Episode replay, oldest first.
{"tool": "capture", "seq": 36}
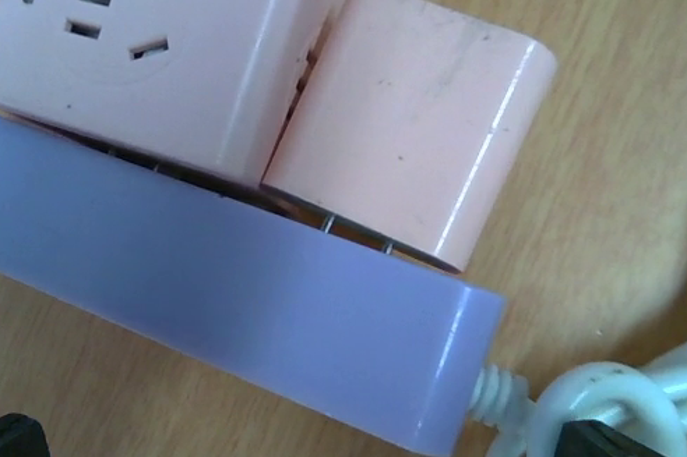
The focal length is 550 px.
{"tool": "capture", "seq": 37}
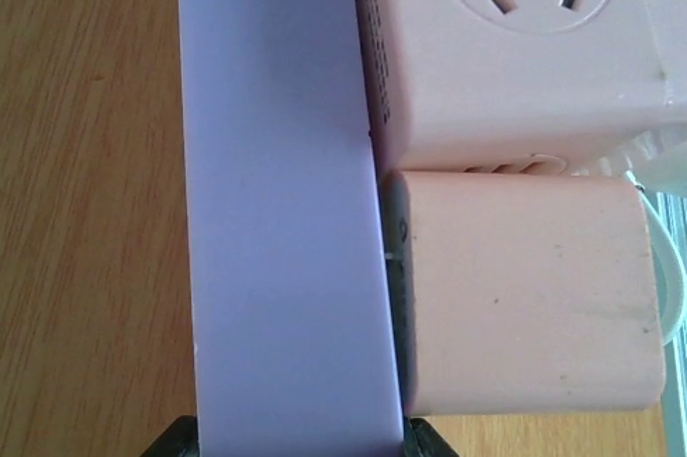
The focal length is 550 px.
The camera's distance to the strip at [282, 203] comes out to 84 millimeters.
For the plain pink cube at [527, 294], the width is 42 millimeters.
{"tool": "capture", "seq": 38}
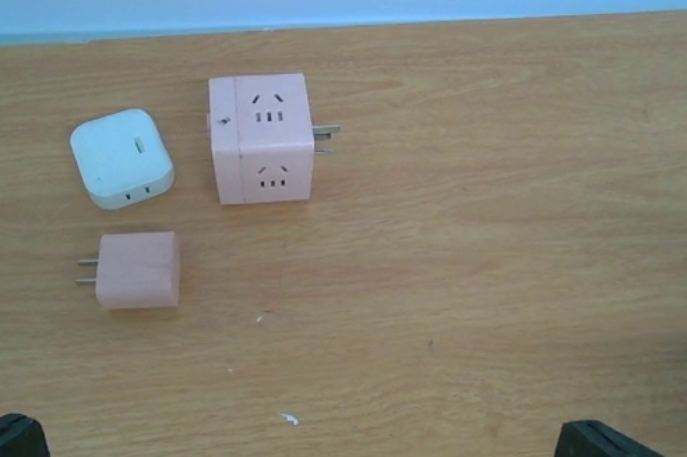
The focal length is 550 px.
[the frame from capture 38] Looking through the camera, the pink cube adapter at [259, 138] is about 312 millimeters away.
